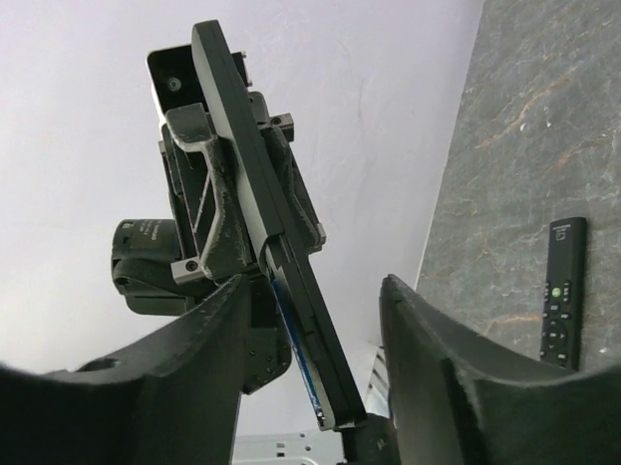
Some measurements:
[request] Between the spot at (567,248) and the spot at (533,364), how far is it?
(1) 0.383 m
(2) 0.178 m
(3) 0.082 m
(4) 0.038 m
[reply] (1) 0.383 m
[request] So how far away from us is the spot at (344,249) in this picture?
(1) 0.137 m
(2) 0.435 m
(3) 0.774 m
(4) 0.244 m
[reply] (3) 0.774 m
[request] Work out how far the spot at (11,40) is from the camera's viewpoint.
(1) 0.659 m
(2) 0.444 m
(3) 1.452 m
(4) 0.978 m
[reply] (1) 0.659 m
